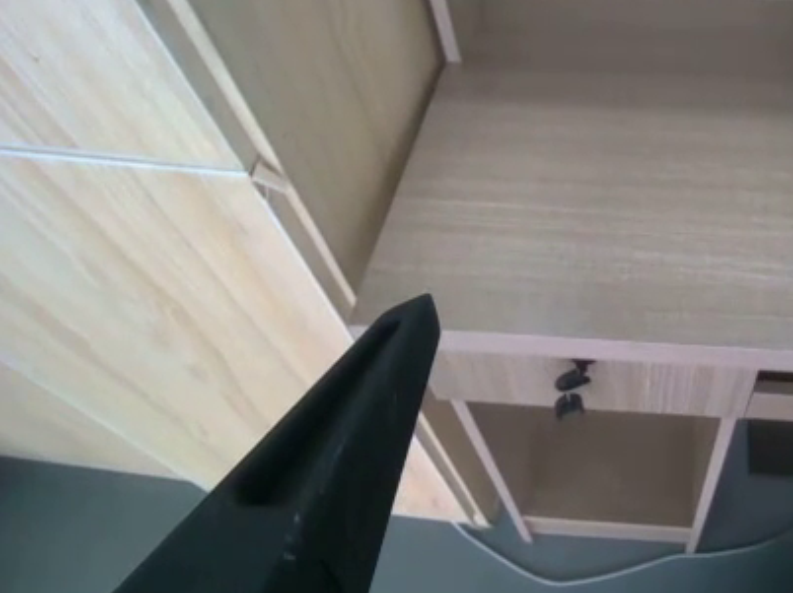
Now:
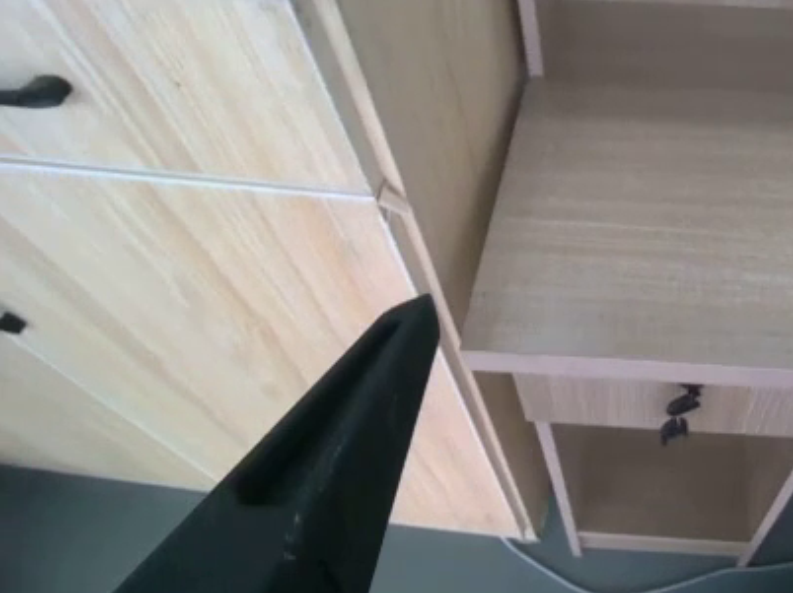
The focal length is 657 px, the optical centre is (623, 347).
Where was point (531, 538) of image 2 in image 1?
[482, 524]
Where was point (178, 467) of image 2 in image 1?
[128, 452]
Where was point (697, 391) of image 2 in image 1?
[585, 366]
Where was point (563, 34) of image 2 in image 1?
[484, 21]
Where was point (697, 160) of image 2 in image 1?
[601, 143]
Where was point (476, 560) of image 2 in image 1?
[428, 545]
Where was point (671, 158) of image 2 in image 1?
[576, 141]
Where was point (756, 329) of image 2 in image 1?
[639, 305]
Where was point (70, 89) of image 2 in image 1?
out of view
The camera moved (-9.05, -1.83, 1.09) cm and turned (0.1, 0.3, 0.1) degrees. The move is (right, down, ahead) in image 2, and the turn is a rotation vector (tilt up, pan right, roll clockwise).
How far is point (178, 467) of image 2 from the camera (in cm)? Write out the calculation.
In image 1: (128, 452)
Lens distortion: small
With the camera's turn undone = (128, 452) rotated by (-0.1, -0.3, -0.1) degrees = (123, 454)
Parallax in x = 123 - 178 = -55 px
Pixels from centre = 123 - 623 = -500 px
Depth = (focal length * move right - pixels from centre * move ahead) / parallax = (657 * (-9.05) - (-500) * 1.09) / (-55) = (-5945.85 - (-545)) / (-55) = -5400.85 / (-55) = 98.2 cm
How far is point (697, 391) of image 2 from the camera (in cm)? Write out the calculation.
In image 1: (585, 366)
Lens distortion: small
With the camera's turn undone = (585, 366) rotated by (-0.1, -0.3, -0.1) degrees = (582, 367)
Parallax in x = 582 - 697 = -115 px
Pixels from centre = 582 - 623 = -41 px
Depth = (focal length * move right - pixels from centre * move ahead) / parallax = (657 * (-9.05) - (-41) * 1.09) / (-115) = (-5945.85 - (-44.69)) / (-115) = -5901.16 / (-115) = 51.3 cm
